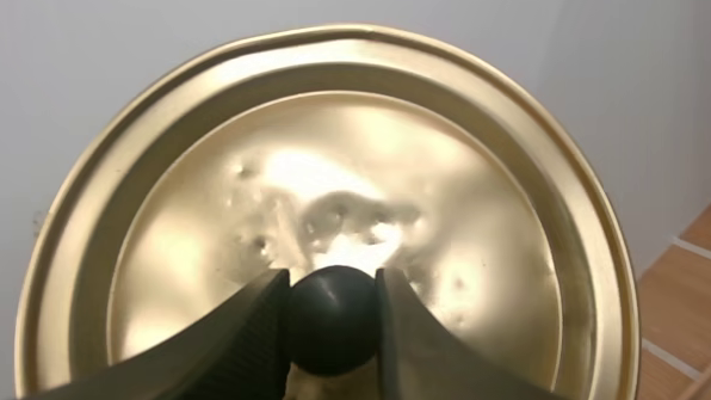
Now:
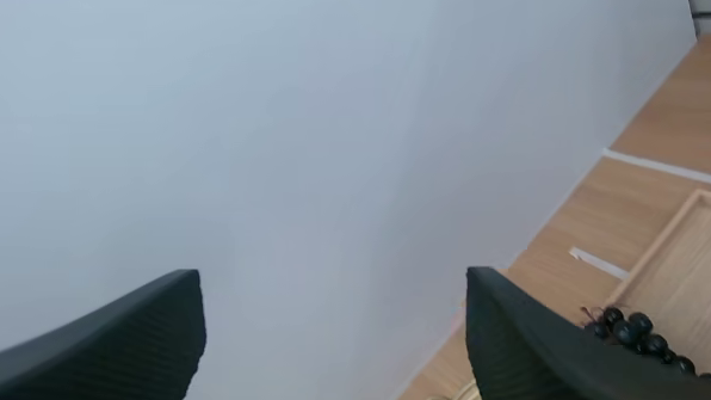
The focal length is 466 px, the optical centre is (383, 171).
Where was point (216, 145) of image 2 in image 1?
hidden
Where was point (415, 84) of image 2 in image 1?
hidden
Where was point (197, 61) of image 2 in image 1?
hidden
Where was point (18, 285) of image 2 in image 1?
hidden
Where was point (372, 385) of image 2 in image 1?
out of view
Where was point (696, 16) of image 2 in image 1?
out of view
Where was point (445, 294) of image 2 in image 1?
hidden
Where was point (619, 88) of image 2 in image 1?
[693, 182]
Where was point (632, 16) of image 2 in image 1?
[708, 115]
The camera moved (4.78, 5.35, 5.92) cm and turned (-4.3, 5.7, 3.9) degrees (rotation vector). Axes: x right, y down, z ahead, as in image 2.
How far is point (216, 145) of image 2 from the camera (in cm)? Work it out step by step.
Match in image 1: hidden, so can't triangulate
Depth ≈ 39.7 cm
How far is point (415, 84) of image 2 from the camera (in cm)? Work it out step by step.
Match in image 1: hidden, so can't triangulate
Depth ≈ 48.6 cm
